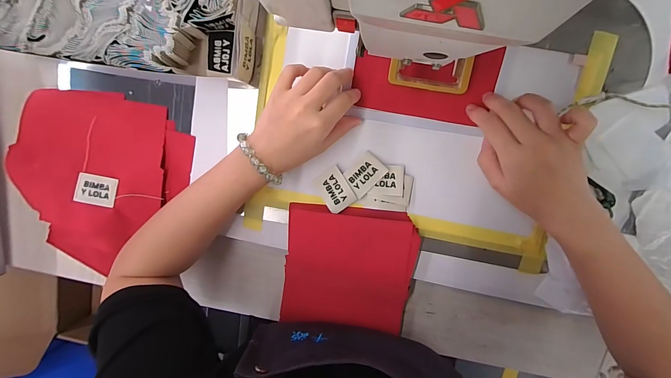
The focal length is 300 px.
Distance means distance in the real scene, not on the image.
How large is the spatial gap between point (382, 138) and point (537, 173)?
0.15m

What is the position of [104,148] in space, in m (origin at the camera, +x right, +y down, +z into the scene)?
(-0.282, -0.049, 0.363)

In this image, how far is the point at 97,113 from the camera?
36.0cm

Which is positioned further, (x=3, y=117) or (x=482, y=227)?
(x=3, y=117)

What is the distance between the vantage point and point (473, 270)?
364mm

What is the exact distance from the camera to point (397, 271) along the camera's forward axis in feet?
1.15

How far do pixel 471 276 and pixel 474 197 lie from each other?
4.18 inches

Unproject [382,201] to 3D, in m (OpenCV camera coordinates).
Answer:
(0.054, 0.014, 0.342)

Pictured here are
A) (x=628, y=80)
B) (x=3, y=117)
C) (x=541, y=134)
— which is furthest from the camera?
(x=3, y=117)

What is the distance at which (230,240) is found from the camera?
38.7 centimetres

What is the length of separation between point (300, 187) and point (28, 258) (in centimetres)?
41.5

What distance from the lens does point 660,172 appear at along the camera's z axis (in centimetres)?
30.6

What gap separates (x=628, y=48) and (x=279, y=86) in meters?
0.35

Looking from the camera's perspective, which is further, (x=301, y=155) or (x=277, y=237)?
(x=277, y=237)

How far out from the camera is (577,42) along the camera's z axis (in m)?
0.30

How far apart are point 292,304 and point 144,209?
219 millimetres

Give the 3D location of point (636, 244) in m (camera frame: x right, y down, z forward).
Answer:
(0.325, 0.060, 0.321)

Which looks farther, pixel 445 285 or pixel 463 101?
pixel 445 285

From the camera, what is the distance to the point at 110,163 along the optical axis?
1.192 feet

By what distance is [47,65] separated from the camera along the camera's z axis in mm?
391

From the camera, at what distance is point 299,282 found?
15.13 inches

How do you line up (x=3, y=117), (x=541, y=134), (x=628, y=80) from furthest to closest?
(x=3, y=117) → (x=628, y=80) → (x=541, y=134)

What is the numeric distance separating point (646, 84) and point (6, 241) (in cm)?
81.0
